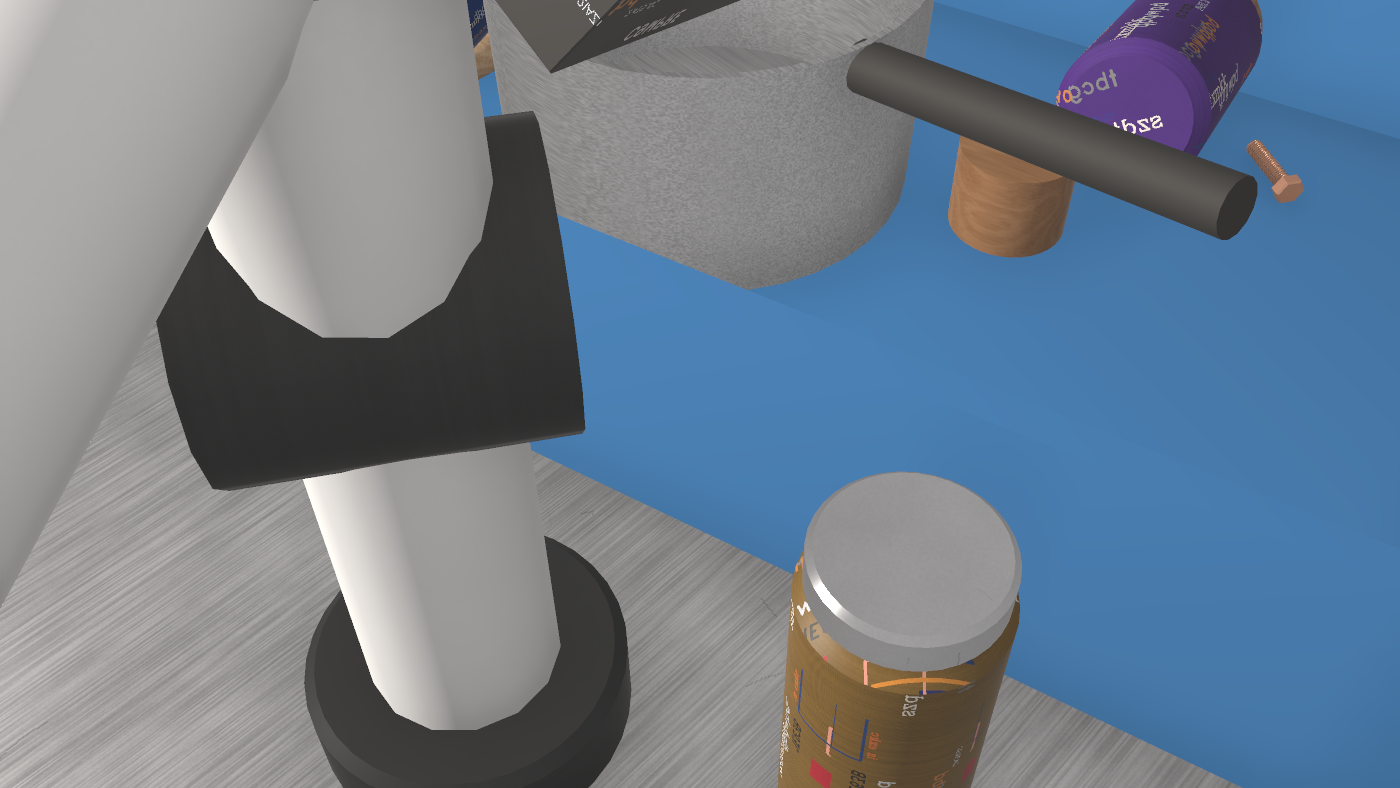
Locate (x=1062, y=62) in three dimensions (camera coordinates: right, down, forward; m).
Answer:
(0.194, -0.178, 0.733)

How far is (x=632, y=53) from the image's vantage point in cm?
73.2

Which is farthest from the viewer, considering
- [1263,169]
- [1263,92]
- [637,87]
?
[1263,92]

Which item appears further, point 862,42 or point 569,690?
point 862,42

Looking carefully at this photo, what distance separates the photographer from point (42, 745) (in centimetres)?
46.6

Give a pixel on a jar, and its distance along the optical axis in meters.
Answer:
(897, 635), 0.336 meters

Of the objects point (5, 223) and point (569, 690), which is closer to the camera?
point (5, 223)

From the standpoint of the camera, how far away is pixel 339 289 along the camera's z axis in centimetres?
28.3

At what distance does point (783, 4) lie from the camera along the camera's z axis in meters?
0.712

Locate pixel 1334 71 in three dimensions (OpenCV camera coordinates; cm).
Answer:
(31.6, -16.1, 68.1)

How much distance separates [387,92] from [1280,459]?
0.421 metres

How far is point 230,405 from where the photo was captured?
0.978 ft

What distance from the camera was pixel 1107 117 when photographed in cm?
57.9

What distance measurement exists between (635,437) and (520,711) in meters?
0.117

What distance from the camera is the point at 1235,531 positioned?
37.9 centimetres

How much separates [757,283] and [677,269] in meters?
0.167

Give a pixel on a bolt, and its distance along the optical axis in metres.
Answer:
[1275,173], 0.653 metres

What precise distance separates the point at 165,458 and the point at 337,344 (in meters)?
0.292

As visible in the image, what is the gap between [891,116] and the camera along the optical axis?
588 millimetres
